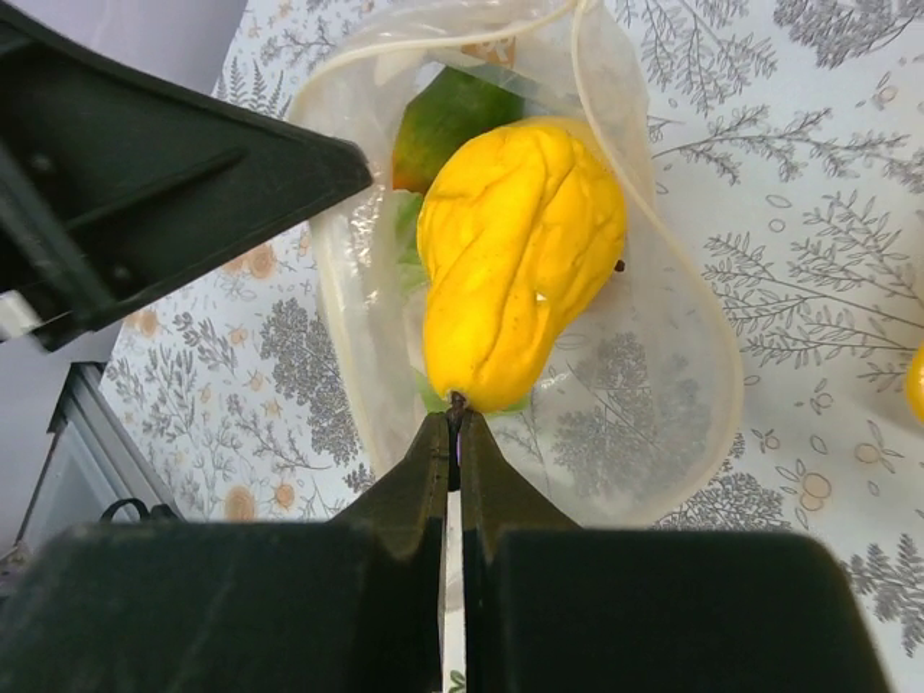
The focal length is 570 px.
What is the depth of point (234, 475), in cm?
46.3
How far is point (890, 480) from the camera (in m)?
0.23
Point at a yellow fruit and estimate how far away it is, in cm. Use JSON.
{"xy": [521, 224], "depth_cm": 14.5}
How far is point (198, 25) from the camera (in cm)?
51.3
